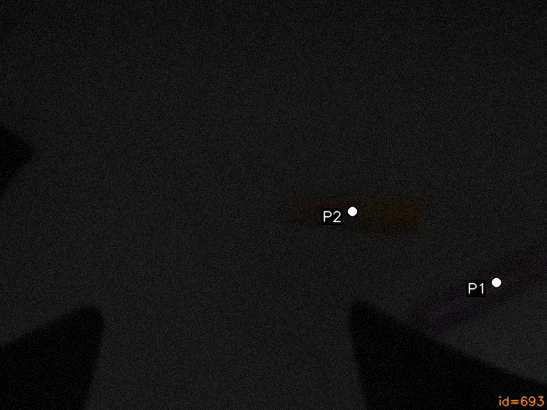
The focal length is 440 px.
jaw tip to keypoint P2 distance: 0.229 meters.
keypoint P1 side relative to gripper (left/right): Right.
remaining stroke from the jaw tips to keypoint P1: 0.093 meters.
